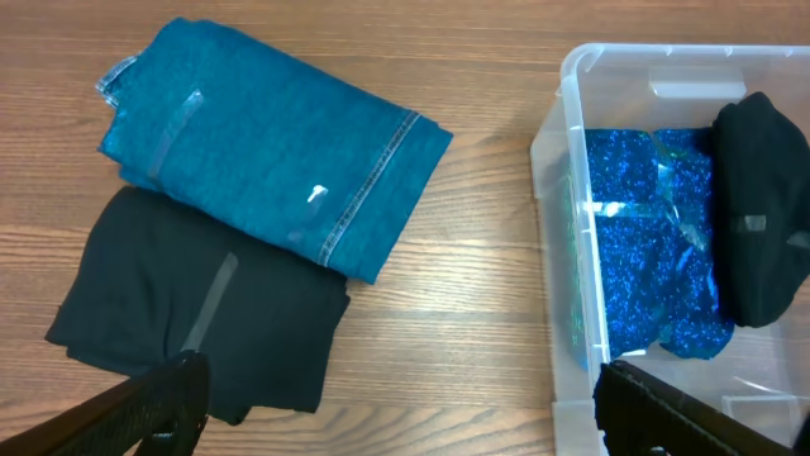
Operator: How far laterally do the gripper fingers have to travel to be aligned with the blue cloth seen at <638, 228>?
Robot: 0.211 metres to the right.
Operator: how far do the fingers have to go forward to get to the blue cloth seen at <638, 228>
Robot: 0.265 metres.
